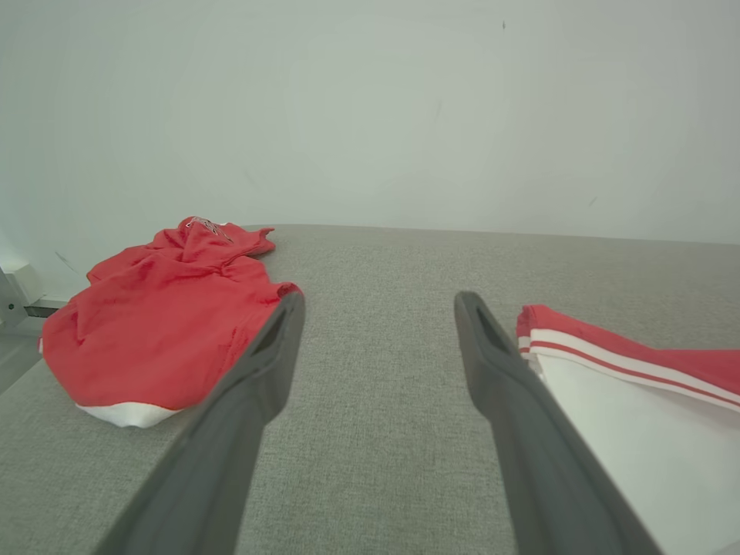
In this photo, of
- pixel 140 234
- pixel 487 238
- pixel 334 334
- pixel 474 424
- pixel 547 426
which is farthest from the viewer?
pixel 140 234

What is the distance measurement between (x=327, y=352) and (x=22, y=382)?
24.1 cm

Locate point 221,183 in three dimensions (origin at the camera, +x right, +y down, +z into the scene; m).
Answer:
(-0.272, -0.171, 0.691)

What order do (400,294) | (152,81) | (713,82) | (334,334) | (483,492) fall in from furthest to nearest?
(152,81)
(713,82)
(400,294)
(334,334)
(483,492)

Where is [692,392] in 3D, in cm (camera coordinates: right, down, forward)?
(19.6, 7.0, 21.4)

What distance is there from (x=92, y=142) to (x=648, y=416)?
0.892 meters

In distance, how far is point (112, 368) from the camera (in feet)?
0.802

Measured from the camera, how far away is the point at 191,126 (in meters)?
0.650

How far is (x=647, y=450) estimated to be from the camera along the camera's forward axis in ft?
0.638

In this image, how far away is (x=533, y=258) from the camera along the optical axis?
402mm

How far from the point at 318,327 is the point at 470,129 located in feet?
1.459

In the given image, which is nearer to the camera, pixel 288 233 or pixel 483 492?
pixel 483 492

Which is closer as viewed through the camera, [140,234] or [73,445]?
[73,445]

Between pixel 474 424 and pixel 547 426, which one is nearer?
pixel 547 426

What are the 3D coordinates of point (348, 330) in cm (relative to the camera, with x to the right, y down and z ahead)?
(-1.8, 4.3, 30.5)

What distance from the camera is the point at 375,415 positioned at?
0.773ft

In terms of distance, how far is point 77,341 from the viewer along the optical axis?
0.267m

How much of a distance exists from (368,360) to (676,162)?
620 mm

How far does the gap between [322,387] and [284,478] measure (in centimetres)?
6.5

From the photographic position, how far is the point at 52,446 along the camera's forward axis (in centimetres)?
22.7

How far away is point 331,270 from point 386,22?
39.8 cm

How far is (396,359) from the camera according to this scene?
0.273 m

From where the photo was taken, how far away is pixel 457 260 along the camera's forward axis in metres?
0.398
